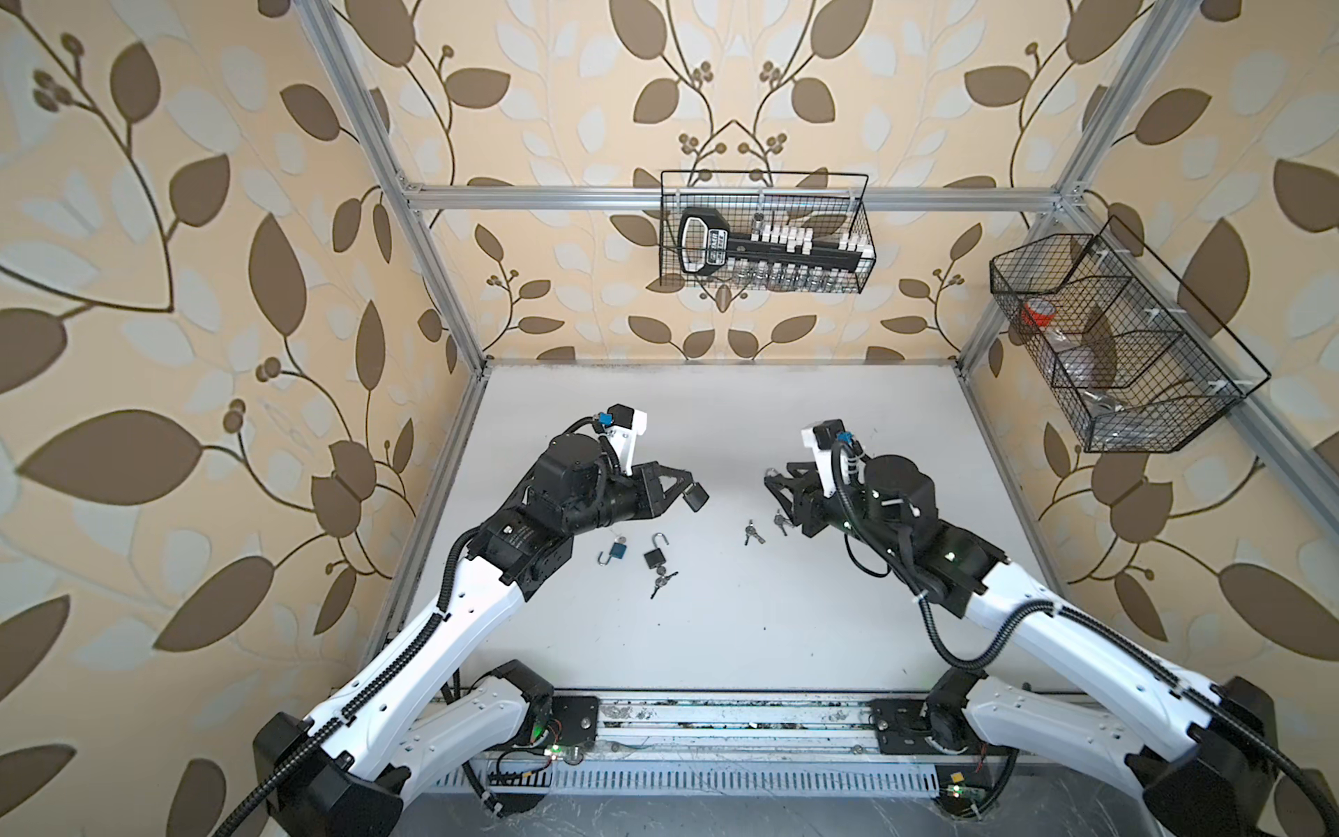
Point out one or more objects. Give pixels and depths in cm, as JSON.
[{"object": "large black padlock", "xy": [653, 559], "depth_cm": 91.6}, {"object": "large padlock key bunch", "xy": [662, 578], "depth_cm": 89.2}, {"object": "red item in basket", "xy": [1038, 312], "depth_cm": 89.9}, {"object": "blue padlock", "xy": [618, 550], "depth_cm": 92.9}, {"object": "aluminium base rail", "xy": [603, 745], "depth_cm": 73.6}, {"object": "aluminium frame horizontal bar", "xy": [418, 198], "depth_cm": 92.9}]
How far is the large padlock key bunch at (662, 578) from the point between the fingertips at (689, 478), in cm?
27.6
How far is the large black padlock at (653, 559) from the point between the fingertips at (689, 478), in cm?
27.8
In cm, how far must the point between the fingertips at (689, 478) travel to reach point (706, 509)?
4.9
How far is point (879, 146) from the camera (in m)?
0.878
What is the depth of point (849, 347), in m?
1.239
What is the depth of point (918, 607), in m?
0.533
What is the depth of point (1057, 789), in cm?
70.3
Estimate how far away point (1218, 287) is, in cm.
67.0
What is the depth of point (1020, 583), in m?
0.510
